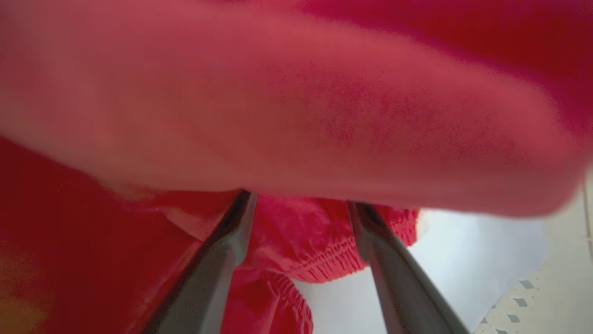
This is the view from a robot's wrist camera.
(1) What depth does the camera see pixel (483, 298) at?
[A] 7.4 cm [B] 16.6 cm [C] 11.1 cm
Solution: B
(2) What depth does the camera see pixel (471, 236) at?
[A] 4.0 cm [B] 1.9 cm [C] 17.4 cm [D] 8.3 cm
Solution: C
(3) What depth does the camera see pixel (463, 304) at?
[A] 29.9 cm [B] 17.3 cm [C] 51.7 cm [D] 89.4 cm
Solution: B
